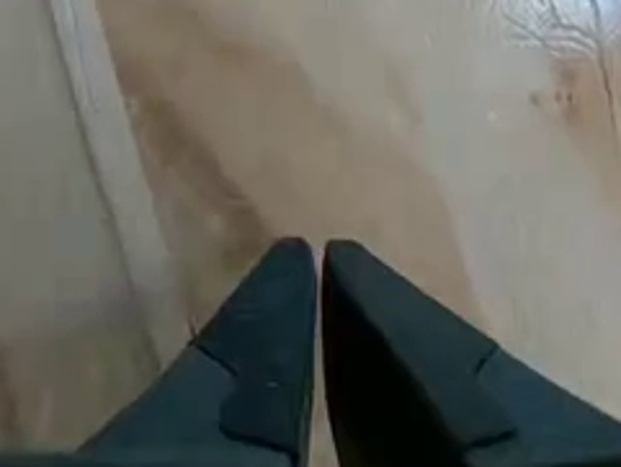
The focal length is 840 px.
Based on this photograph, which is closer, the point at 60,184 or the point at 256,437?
the point at 256,437

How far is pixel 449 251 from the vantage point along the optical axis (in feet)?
0.434

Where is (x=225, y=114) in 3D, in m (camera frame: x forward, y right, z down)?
(0.117, -0.012, -0.017)

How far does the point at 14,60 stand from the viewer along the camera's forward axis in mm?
104

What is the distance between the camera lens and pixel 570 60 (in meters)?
0.146

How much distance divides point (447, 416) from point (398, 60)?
0.077 metres

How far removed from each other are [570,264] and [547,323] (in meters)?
0.011

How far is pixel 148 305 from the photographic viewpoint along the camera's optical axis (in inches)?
4.36

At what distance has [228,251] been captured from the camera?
0.116 m

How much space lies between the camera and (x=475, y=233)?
13.5 cm

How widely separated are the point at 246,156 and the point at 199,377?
53 millimetres

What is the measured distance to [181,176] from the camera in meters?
0.114

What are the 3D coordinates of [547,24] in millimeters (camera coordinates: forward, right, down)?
(145, 41, -36)

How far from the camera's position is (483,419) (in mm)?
65

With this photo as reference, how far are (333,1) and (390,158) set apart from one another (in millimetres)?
26

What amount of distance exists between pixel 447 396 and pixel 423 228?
0.064m

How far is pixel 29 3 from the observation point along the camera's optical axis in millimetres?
105

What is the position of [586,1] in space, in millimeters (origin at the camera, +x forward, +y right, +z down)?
(149, 49, -42)
